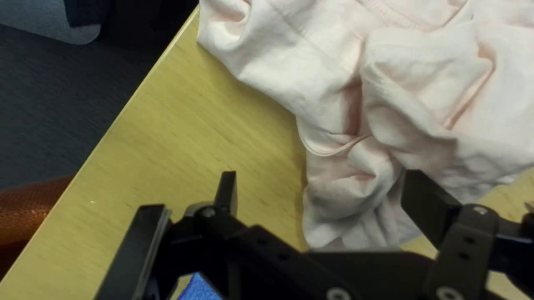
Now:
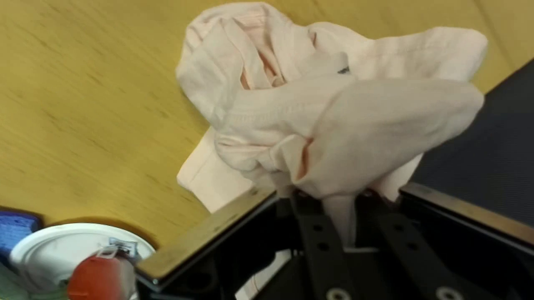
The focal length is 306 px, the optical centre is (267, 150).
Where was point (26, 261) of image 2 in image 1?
out of view
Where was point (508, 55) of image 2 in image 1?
out of view
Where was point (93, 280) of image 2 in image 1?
out of view
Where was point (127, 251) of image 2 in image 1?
out of view
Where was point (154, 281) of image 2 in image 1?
on the gripper
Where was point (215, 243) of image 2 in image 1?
on the gripper
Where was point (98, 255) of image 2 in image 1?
out of view
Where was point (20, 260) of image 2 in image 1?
out of view
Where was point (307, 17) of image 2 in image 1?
out of view
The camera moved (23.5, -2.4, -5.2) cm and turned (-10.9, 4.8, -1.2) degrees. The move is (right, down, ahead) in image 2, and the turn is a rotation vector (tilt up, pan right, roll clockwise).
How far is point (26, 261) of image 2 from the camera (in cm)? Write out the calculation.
Match in image 1: out of view, so can't triangulate
Depth ~ 37.3 cm
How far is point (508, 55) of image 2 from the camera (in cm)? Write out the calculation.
Match in image 1: out of view, so can't triangulate
Depth ~ 32.1 cm
